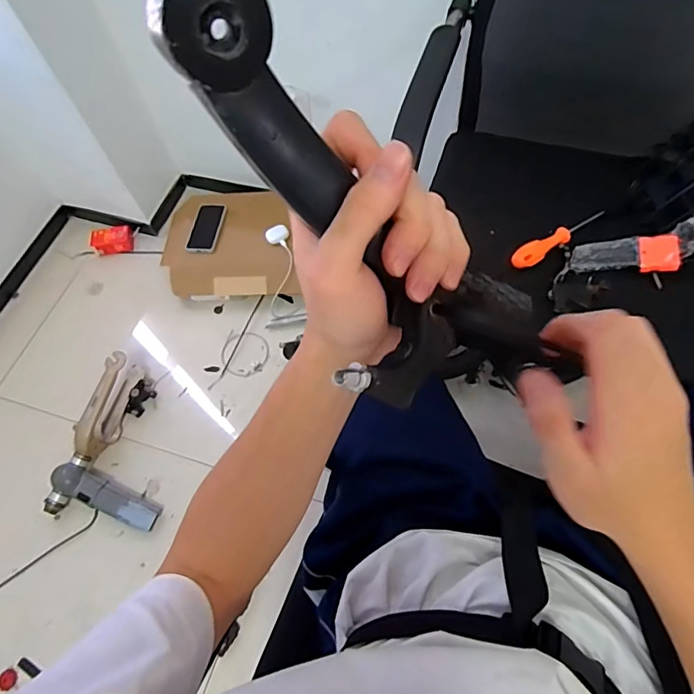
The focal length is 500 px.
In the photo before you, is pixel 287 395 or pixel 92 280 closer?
pixel 287 395

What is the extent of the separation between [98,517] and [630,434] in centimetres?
111.6

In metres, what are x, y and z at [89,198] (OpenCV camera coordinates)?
(-0.799, -0.462, 1.545)

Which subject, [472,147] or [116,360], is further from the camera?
[116,360]

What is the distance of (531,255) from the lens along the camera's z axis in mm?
757

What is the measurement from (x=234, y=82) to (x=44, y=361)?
133.2 centimetres

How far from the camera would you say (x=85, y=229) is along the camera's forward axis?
1522 mm

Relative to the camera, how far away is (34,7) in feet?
3.355

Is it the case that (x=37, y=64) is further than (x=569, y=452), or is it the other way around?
(x=37, y=64)

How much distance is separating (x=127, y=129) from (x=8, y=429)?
2.675ft

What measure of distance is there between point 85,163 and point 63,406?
733 mm

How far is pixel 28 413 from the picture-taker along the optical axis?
1217mm

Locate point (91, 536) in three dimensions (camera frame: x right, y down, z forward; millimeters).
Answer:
(-546, 404, 1063)

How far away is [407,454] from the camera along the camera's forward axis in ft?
1.734

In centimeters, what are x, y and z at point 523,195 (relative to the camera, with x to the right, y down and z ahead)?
(30.8, -26.4, 86.6)

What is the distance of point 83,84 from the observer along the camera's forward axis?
46.33 inches

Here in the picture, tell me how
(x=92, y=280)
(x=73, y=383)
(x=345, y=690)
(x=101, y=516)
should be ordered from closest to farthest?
(x=345, y=690) < (x=101, y=516) < (x=73, y=383) < (x=92, y=280)

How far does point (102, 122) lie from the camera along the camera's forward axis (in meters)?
1.254

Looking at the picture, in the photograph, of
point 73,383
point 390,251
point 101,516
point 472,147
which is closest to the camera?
point 390,251

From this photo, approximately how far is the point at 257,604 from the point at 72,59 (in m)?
1.250

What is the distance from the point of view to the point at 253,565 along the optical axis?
1.146 ft

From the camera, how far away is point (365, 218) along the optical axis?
21.1 cm

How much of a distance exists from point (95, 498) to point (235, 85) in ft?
3.572
